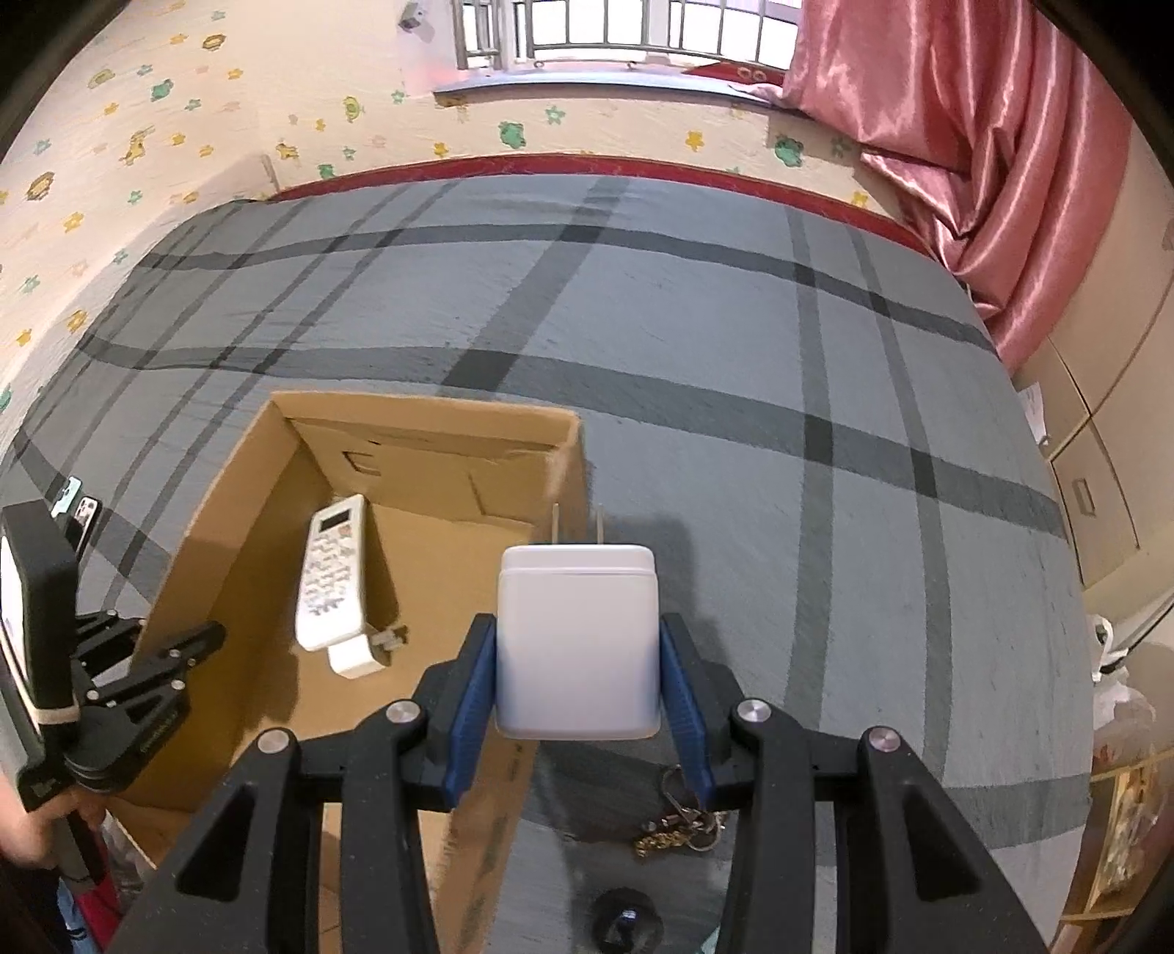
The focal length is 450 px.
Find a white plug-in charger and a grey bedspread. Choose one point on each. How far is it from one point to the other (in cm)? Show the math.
White plug-in charger: pixel (577, 610), depth ≈ 10.5 cm
Grey bedspread: pixel (800, 412), depth ≈ 36.3 cm
Difference in the image plane ≈ 22.7 cm
Depth difference = 36.3 - 10.5 = 25.8 cm
Total distance = sqrt(difference in the image plane^2 + depth difference^2) = sqrt(22.7^2 + 25.8^2) = 34.4 cm
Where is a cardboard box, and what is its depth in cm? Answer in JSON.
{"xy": [458, 481], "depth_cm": 27.5}
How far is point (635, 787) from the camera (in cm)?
21.9
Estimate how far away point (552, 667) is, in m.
0.10
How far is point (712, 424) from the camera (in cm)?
35.6
